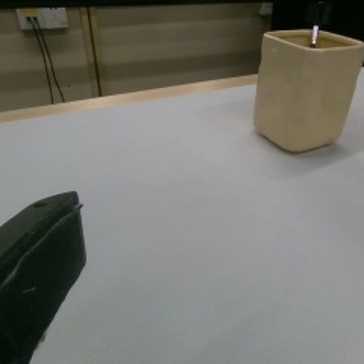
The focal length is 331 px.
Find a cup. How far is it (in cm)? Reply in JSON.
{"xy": [308, 85], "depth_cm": 30.3}
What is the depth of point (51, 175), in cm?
30.3
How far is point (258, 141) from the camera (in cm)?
37.2
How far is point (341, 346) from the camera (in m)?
0.179
